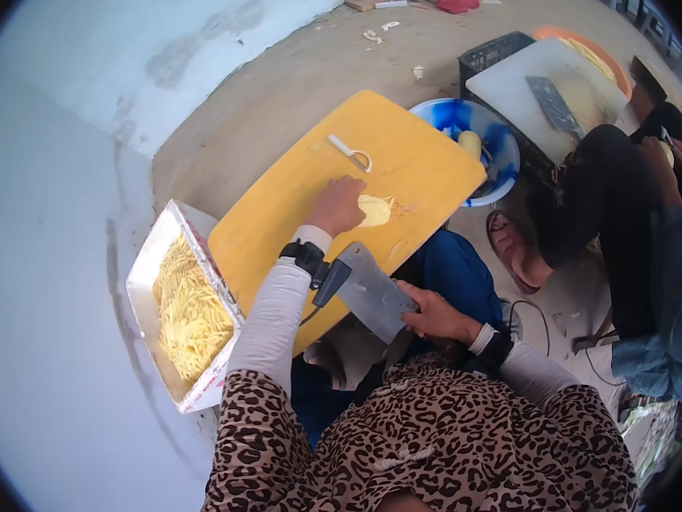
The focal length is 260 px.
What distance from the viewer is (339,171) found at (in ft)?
1.807

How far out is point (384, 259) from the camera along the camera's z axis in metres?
0.481

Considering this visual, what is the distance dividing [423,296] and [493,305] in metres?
0.190

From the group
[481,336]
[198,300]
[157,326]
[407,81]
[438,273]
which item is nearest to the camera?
[481,336]

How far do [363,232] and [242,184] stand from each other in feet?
2.462

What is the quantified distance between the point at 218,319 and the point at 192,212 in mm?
412

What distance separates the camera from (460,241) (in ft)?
1.597

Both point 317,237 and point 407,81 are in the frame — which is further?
point 407,81

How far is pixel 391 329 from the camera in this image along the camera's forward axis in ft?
1.457

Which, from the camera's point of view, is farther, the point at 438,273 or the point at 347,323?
the point at 347,323

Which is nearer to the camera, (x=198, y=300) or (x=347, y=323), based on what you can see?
(x=198, y=300)

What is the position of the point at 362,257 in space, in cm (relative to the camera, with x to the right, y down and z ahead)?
(4.0, 0.2, 48.6)

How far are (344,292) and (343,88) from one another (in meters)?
0.917

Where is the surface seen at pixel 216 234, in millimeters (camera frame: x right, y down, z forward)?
(-323, -55, 625)

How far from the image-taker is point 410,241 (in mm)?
476

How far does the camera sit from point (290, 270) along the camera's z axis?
0.312 m

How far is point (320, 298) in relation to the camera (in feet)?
1.146

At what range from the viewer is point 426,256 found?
49.0cm

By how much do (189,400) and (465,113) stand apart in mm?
1192

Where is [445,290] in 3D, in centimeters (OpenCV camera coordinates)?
(19.1, 6.3, 45.1)

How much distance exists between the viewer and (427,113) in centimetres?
69.6

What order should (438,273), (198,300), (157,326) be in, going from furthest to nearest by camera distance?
(157,326), (198,300), (438,273)

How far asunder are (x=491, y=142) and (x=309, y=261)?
2.355ft
